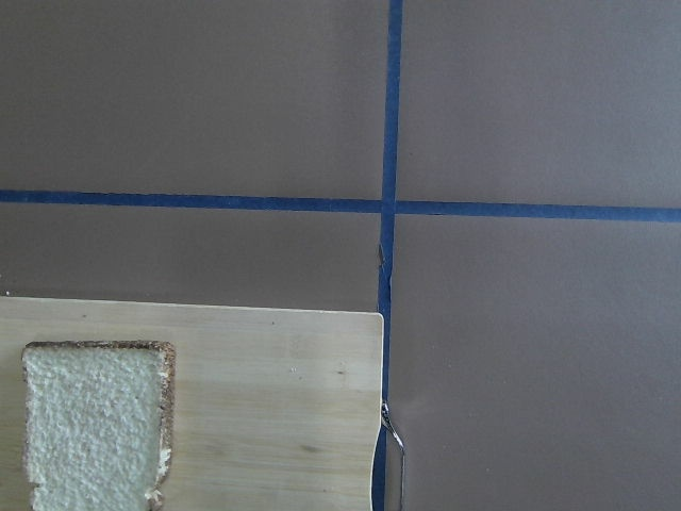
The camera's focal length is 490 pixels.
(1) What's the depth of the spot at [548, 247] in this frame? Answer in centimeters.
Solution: 36.9cm
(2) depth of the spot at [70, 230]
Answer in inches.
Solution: 15.4in
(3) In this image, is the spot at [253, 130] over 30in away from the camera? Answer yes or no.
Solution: no
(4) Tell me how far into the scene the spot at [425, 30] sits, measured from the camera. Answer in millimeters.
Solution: 384mm
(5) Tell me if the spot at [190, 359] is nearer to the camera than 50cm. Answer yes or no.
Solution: yes
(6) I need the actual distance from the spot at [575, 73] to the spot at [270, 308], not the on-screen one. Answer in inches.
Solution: 11.5in
